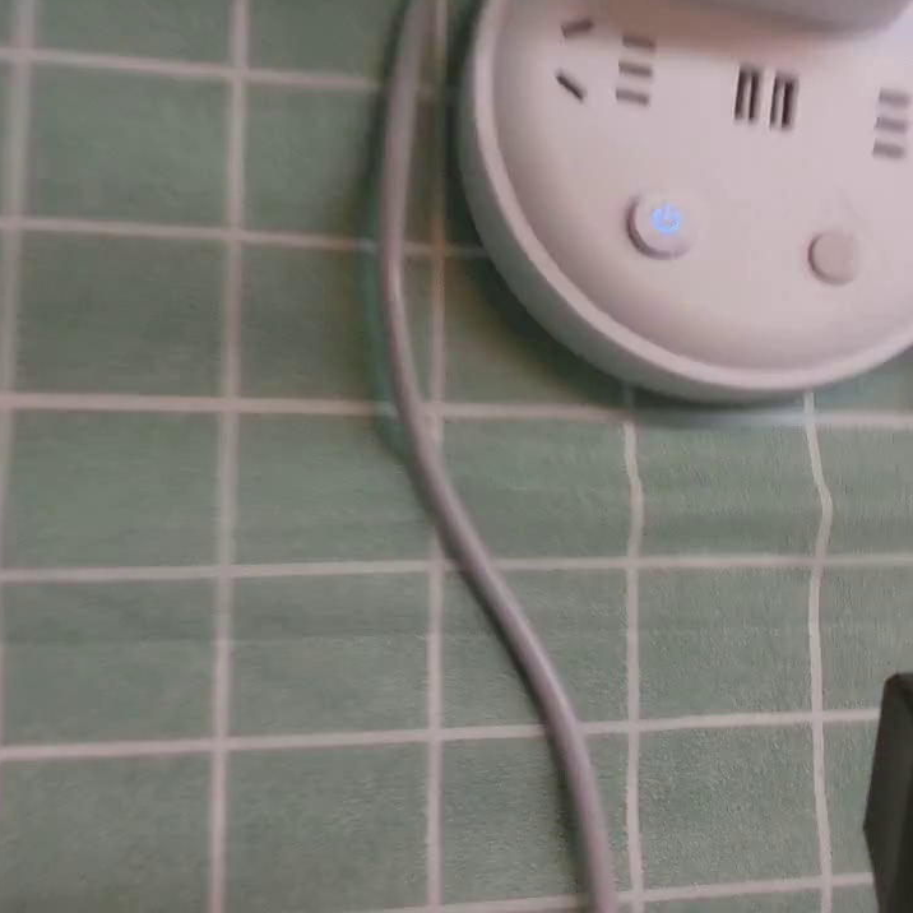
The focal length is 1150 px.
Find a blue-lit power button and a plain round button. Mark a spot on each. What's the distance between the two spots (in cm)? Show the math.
Blue-lit power button: pixel (664, 222), depth ≈ 26.1 cm
Plain round button: pixel (835, 248), depth ≈ 27.1 cm
Difference in the image plane ≈ 4.1 cm
Depth difference = 27.1 - 26.1 = 1.0 cm
Straight-line distance = √(difference in the image plane² + depth difference²) = √(4.1² + 1.0²) = 4.2 cm
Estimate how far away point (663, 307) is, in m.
0.261
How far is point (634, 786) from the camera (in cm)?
28.3
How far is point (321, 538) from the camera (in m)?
0.271
